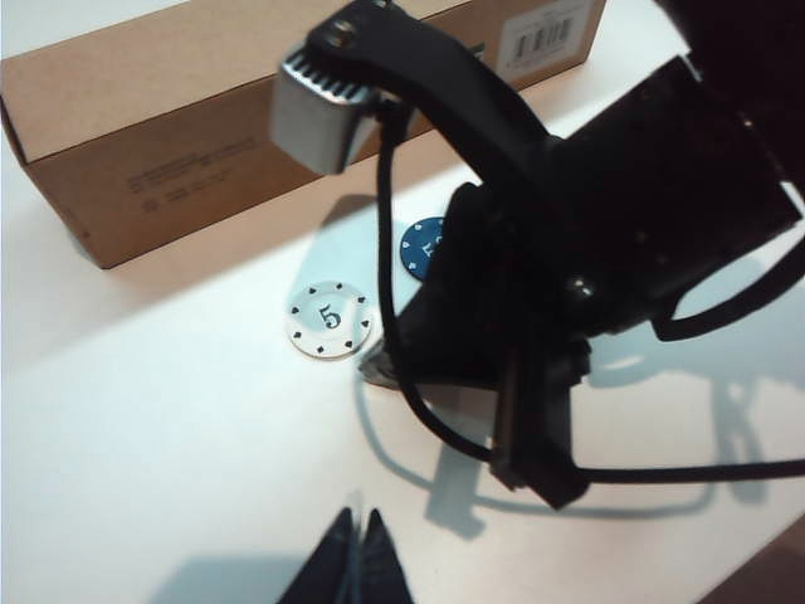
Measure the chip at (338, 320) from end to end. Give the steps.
Real size ≈ 3.7 cm
Opposite edges: (287, 320), (371, 320)
Size in pixels = 371 − 287 = 84 px
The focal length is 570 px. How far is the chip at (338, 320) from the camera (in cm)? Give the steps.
Distance from the camera = focal length × real size / size in pixels = 570 × 3.7 / 84 = 25.1 cm
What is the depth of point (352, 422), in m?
0.231
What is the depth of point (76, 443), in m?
0.223
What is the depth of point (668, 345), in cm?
25.2
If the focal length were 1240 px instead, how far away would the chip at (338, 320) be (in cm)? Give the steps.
Distance from the camera = focal length × real size / size in pixels = 1240 × 3.7 / 84 = 54.6 cm
